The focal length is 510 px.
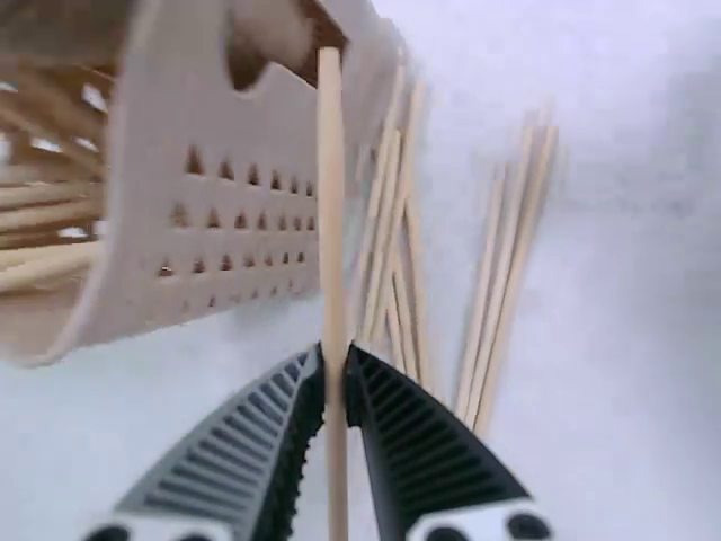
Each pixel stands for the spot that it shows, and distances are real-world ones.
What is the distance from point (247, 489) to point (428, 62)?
213 millimetres

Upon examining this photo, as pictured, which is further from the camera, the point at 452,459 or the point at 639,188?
the point at 639,188

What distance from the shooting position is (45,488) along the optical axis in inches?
12.77

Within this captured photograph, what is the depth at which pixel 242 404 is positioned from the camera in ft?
0.337

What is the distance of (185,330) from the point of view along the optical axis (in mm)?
290

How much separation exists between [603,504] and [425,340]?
11.0cm

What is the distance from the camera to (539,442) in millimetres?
242

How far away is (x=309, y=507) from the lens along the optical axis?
27.7 centimetres

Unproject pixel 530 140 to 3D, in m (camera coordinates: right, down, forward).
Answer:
(0.077, -0.060, 0.232)

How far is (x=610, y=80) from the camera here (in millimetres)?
221

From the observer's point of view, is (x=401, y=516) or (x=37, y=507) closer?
(x=401, y=516)

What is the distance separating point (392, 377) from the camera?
116 mm

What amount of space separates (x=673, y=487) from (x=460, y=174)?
0.171m

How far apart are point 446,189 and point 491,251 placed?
0.120 ft

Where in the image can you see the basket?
(214, 225)

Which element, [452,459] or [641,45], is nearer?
[452,459]

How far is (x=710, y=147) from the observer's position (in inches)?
8.42

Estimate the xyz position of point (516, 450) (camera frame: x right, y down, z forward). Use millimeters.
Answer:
(75, 86, 246)
